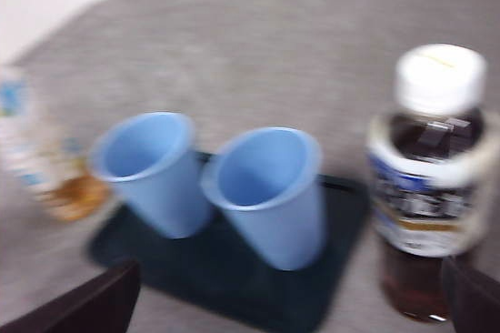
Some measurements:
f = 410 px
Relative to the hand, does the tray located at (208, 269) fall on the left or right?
Left.
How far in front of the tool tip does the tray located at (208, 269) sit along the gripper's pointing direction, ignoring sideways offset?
About 8.6 inches.
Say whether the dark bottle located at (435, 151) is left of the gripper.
No.
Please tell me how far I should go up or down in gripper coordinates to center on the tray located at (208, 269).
Down: 5.9 inches.
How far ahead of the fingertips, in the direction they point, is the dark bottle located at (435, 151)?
About 3.1 inches.
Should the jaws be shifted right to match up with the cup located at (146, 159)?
No.
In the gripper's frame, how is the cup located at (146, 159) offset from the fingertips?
Left: 5.5 inches, then down: 2.4 inches, then forward: 10.7 inches.
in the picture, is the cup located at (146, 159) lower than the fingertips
No.
